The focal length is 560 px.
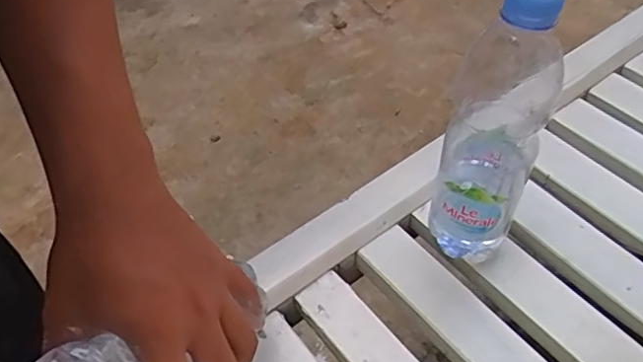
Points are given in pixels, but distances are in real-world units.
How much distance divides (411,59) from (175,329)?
1.14 metres

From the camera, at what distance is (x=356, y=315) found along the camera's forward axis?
1.474ft

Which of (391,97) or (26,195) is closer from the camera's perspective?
(26,195)

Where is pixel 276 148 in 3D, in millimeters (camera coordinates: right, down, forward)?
(-91, -66, 1137)

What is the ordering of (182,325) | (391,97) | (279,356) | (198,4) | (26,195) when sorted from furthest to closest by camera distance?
(198,4) → (391,97) → (26,195) → (279,356) → (182,325)

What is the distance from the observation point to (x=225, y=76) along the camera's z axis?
1256mm

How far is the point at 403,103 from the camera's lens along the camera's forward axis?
3.998ft

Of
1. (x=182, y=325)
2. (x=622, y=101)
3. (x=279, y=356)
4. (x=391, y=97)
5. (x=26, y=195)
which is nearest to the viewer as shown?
(x=182, y=325)

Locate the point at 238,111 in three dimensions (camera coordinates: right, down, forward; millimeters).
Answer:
(-180, -149, 1209)

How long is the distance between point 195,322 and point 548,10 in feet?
0.82

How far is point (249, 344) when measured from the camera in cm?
32.2

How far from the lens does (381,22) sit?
1399mm

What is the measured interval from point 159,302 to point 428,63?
1.12m

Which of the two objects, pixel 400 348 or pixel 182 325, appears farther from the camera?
pixel 400 348

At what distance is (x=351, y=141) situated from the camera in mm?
1140

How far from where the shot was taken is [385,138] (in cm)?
113.0

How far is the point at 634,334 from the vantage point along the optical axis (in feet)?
1.42

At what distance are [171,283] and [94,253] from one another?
0.133 ft

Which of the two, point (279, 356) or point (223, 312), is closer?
point (223, 312)

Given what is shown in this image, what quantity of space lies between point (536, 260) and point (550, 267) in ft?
0.04

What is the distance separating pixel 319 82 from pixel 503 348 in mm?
944

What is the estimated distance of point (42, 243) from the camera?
3.263 feet

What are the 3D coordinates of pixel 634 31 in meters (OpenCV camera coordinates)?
(0.388, -0.186, 0.685)
